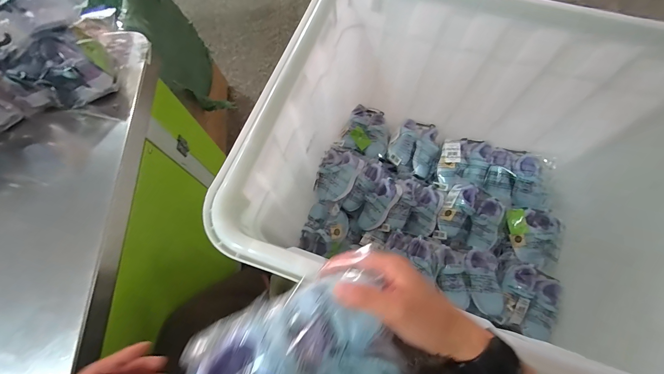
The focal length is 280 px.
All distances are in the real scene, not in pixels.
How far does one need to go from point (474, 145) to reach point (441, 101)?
0.737 ft

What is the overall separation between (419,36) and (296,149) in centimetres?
45.4

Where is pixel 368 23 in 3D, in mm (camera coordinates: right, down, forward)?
(100, -449, 783)

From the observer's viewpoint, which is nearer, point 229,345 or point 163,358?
point 229,345

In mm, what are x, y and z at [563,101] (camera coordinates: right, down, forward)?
(639, -235, 785)

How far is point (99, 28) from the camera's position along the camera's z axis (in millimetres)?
519

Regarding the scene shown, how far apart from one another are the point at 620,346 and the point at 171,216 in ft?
3.502

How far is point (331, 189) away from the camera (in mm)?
960

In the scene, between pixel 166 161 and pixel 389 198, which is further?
pixel 389 198

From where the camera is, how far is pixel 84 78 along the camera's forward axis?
0.457 meters

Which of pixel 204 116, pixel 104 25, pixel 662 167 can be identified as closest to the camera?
pixel 104 25

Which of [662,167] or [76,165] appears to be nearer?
[76,165]

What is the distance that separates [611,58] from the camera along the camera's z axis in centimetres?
65.8

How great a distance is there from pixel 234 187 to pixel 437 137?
2.672ft

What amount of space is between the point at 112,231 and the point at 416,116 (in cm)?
93.5

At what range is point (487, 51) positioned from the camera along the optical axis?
0.730 meters

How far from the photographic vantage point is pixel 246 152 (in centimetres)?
53.1

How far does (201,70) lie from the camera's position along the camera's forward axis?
984 mm

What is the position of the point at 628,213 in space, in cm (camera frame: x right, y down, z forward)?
(75.7, 6.8, 72.6)

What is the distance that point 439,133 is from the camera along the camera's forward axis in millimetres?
1061

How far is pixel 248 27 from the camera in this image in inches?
60.20

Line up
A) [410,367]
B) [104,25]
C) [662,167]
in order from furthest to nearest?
[662,167] → [104,25] → [410,367]

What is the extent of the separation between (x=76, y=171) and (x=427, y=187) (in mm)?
893
